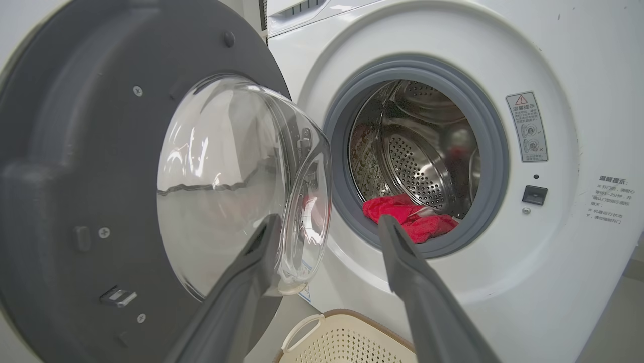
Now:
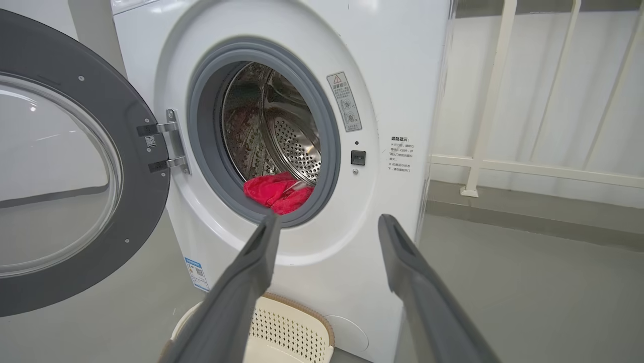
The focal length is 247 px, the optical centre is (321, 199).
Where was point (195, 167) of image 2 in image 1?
[323, 183]
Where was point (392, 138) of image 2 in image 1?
[601, 178]
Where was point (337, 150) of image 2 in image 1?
[504, 182]
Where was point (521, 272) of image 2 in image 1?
out of view
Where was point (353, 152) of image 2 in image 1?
[528, 187]
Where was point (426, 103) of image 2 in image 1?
out of view
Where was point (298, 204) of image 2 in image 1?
[428, 234]
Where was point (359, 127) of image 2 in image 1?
[544, 158]
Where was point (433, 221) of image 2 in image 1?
hidden
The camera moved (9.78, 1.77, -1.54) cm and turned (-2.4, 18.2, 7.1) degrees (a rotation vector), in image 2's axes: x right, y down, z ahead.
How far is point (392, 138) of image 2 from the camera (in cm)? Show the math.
Match in image 1: (601, 178)
Lens distortion: too large to triangulate
Depth ≈ 32.2 cm
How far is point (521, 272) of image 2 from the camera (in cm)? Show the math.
Match in image 1: out of view, so can't triangulate
Depth ≈ 79.1 cm
